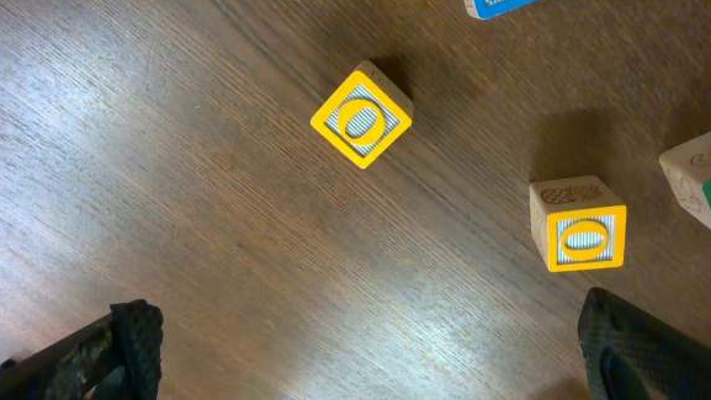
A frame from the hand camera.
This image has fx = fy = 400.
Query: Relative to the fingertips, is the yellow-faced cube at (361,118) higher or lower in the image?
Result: higher
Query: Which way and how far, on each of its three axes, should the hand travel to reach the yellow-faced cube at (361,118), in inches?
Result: 0.1 inches to the right, 0.9 inches up and 3.3 inches forward
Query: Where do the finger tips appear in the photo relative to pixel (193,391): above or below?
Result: above
